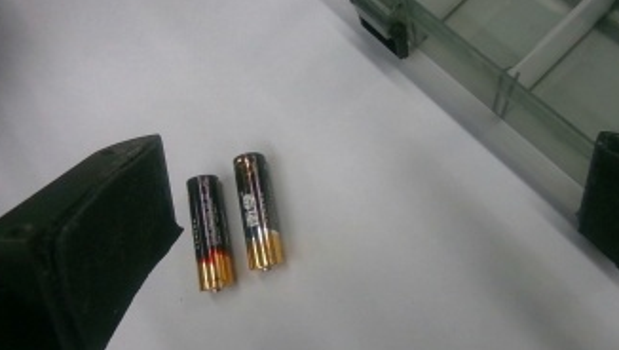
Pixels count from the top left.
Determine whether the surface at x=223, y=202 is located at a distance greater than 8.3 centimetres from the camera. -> Yes.
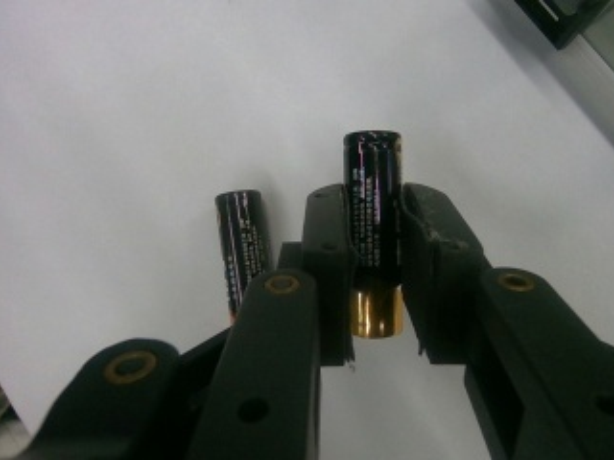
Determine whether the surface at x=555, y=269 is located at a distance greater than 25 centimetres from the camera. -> No.
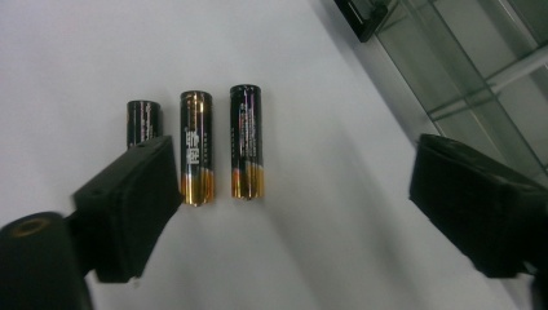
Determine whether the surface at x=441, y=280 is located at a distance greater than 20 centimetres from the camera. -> No.
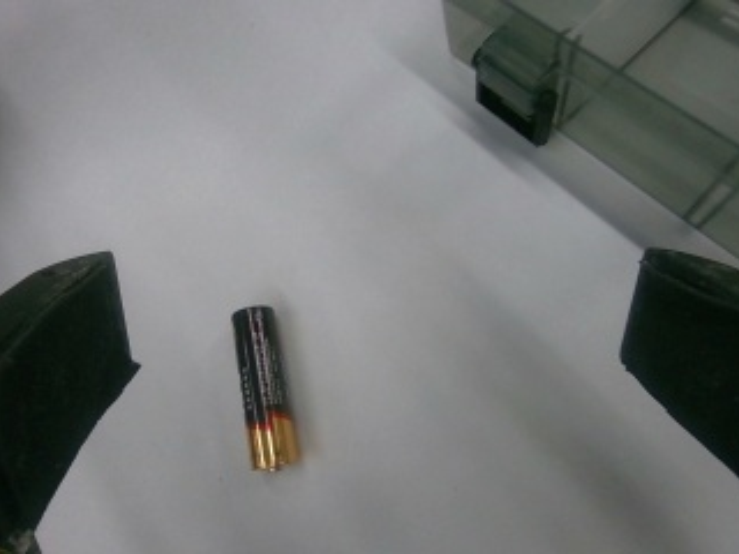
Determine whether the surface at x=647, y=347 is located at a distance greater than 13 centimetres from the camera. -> No.
